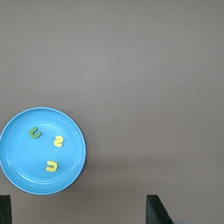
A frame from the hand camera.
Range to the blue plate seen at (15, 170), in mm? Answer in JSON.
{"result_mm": 513}
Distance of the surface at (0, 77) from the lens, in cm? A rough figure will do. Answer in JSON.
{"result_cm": 52}
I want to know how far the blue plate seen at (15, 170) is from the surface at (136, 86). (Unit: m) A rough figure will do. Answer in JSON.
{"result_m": 0.34}
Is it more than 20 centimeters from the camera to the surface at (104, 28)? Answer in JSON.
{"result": true}
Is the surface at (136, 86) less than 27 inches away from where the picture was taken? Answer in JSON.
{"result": true}
